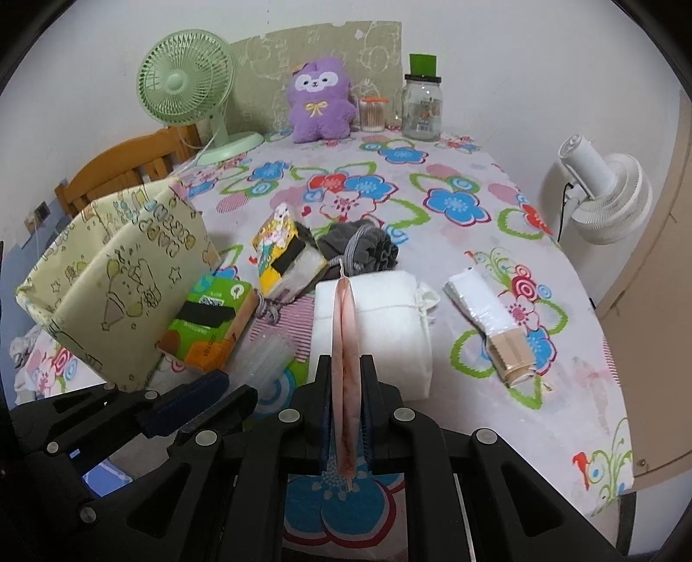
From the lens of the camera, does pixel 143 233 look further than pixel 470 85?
No

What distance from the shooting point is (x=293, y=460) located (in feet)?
0.210

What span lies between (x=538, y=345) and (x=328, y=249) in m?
0.176

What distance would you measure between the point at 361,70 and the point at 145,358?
660 mm

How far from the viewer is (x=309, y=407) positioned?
82 millimetres

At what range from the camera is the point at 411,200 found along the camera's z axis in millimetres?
286

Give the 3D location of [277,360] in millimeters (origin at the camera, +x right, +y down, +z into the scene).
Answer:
(-40, 38, 153)

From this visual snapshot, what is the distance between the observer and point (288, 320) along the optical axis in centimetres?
19.0

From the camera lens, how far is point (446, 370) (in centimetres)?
15.4

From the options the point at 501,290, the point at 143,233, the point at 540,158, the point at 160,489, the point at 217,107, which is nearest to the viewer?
the point at 160,489

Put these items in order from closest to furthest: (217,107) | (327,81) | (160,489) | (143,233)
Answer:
1. (160,489)
2. (143,233)
3. (217,107)
4. (327,81)

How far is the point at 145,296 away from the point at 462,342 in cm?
22.2

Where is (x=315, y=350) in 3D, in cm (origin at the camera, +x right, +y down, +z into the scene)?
(-1.7, 3.3, 15.7)

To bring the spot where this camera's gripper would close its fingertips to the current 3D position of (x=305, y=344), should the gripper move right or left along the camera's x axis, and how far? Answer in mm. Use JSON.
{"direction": "left", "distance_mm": 27}

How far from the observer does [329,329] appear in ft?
0.529

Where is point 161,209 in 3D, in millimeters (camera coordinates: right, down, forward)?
(-132, -62, 152)

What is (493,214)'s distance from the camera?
0.866 feet

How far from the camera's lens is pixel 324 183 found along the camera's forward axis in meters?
0.330

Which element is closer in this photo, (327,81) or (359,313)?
(359,313)

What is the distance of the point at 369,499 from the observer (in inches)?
4.27

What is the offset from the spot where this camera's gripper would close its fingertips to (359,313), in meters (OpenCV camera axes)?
(0.008, -0.026, 0.031)

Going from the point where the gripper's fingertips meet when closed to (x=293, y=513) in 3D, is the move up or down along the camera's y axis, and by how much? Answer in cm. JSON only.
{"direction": "down", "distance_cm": 7.9}

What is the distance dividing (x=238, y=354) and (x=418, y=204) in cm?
23.8

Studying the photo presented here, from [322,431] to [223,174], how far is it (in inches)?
18.75

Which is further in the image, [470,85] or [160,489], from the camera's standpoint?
[470,85]

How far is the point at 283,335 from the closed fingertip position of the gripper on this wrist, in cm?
6.9
